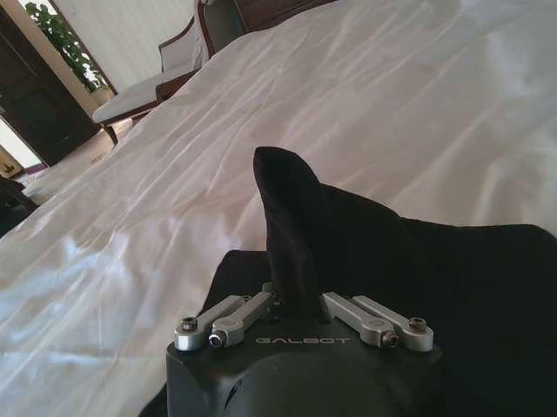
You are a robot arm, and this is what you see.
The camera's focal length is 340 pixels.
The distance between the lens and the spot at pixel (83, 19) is 367.8 cm.
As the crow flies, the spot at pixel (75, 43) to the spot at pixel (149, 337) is 535.2 cm.
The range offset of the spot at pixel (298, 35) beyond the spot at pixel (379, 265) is 74.2 cm.
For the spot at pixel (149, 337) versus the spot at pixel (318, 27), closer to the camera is the spot at pixel (149, 337).
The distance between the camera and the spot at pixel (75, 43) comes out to 443.2 cm.
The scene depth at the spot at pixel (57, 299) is 43.4 cm.
